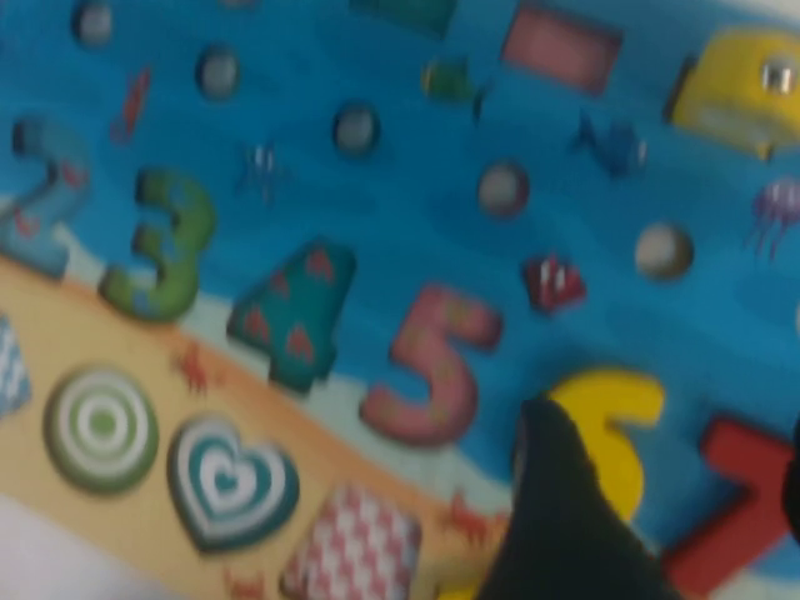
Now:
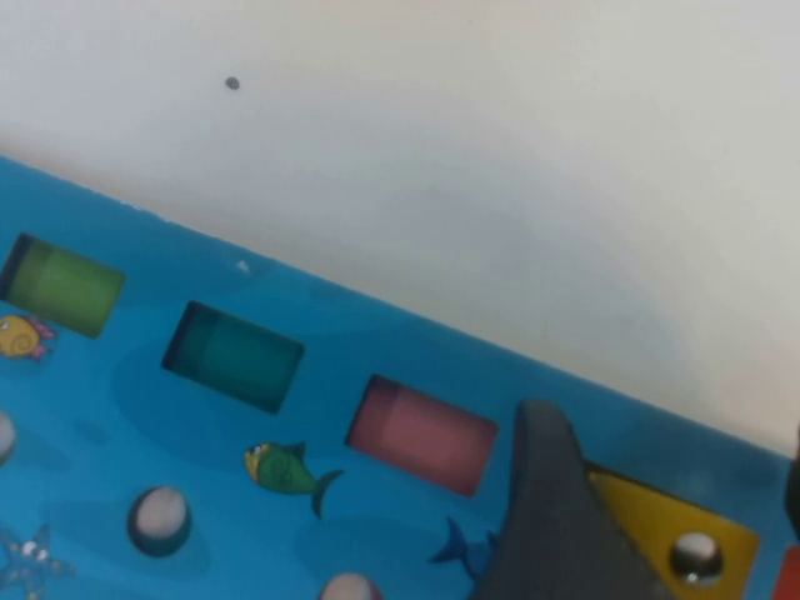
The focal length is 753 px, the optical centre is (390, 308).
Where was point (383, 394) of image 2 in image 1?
[528, 17]
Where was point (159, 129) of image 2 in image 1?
out of view
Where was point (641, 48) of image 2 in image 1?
out of view
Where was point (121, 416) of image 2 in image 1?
[318, 52]
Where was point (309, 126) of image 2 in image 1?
out of view
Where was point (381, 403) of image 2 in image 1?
[527, 25]
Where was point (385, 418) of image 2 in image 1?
[531, 37]
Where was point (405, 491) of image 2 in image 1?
[547, 94]
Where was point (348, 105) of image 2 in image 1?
out of view
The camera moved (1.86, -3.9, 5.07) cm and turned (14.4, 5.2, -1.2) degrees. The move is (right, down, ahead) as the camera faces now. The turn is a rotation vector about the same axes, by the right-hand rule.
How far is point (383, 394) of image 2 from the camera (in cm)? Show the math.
In image 1: (528, 17)
Lens distortion: small
Corrected for the turn = (528, 17) rotated by (-14.4, -5.2, 1.2) degrees = (456, 223)
Parallax in y = 223 − 394 = -171 px
Pixels from centre = 223 − 308 = -85 px
Depth = (focal length × move down − pixels from centre × move ahead) / parallax = (753 × (-3.9) − (-85) × 5.07) / (-171) = (-2936.7 − (-430.95)) / (-171) = -2505.75 / (-171) = 14.7 cm
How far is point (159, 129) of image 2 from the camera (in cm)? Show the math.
In image 1: out of view, so can't triangulate
Depth ≈ 17.8 cm
